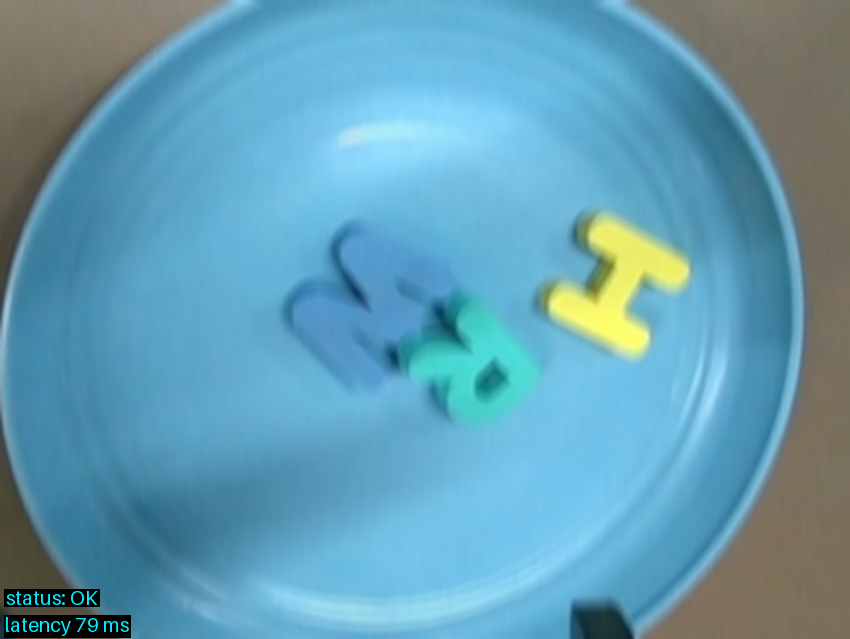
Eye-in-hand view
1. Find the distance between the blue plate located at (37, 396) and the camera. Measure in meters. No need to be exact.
approximately 0.22 m
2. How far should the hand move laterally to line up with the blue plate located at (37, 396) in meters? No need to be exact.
left by 0.06 m
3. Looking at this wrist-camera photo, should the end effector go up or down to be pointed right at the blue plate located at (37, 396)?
up
